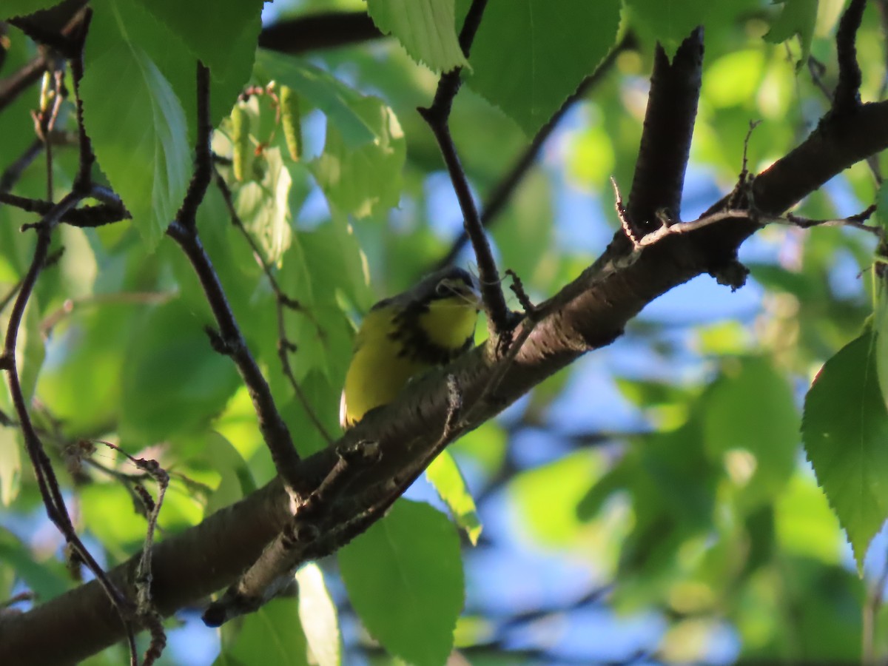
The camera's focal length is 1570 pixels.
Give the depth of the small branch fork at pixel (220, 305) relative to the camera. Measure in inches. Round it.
27 inches

